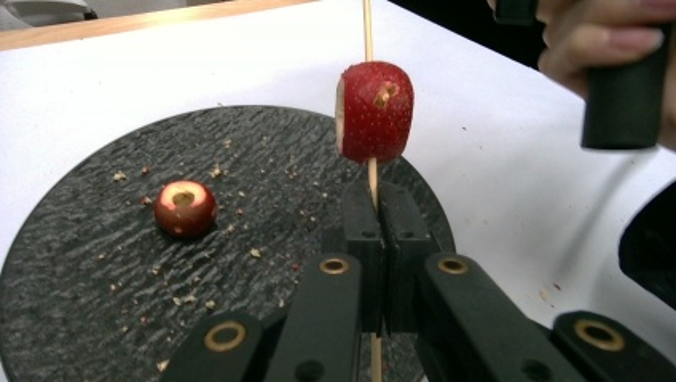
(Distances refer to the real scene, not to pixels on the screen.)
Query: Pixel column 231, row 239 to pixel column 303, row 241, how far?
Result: Roughly 3.8 cm
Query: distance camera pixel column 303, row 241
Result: Roughly 18.9 cm
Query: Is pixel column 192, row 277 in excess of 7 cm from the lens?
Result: Yes
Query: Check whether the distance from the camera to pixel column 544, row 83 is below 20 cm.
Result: No
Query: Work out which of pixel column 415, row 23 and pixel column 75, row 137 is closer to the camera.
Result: Pixel column 75, row 137
